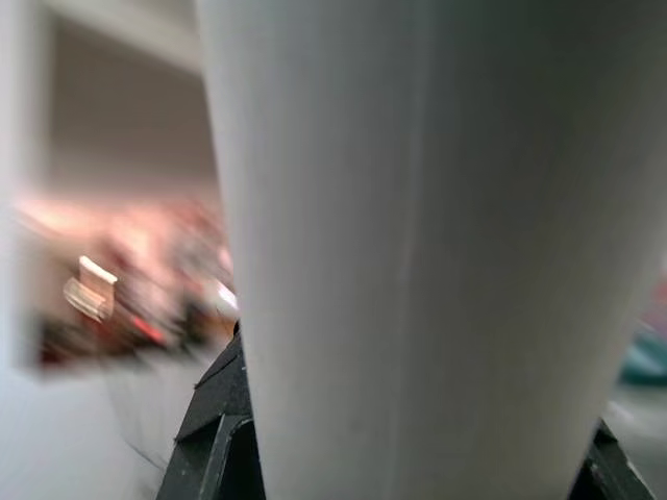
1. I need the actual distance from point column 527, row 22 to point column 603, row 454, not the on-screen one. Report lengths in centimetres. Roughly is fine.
6 centimeters
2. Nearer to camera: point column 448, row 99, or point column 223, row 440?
Point column 448, row 99
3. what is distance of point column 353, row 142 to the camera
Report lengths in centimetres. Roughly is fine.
4 centimeters
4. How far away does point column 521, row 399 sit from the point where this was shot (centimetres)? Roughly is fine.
5 centimeters
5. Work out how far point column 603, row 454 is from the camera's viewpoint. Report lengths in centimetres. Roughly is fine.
6 centimeters
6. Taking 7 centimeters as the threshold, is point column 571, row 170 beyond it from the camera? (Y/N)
N
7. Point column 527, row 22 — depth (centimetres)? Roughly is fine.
3 centimeters
